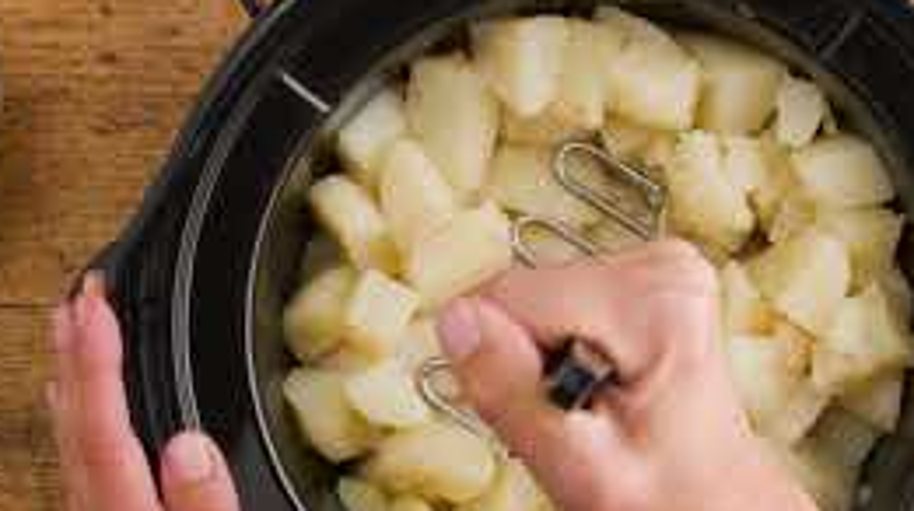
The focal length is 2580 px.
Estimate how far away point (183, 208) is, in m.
0.905
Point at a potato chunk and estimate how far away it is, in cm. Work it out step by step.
Location: (453, 117)
Endpoints: (435, 57), (474, 190)
Span in the image = sqrt((474 - 435)**2 + (190 - 57)**2) = 139 px
Physical span ~ 5.1 cm
Depth = focal length * physical span / span in the image = 2580 * 5.1 / 139 = 94.7 cm
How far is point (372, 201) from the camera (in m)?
0.961
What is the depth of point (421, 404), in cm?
95.2
